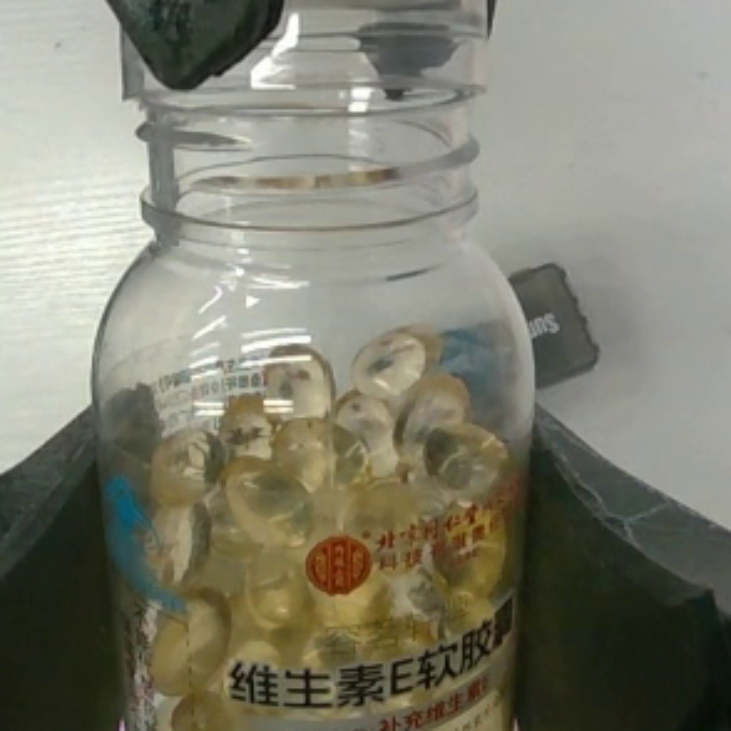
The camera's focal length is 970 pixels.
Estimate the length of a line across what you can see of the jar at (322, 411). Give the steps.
Real size: about 4.6 cm
Opposite edges: (98, 411), (530, 411)
Apparent size = 530 - 98 = 432 px
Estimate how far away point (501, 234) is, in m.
0.36
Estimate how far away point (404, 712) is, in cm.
9.7
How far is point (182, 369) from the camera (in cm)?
9.2
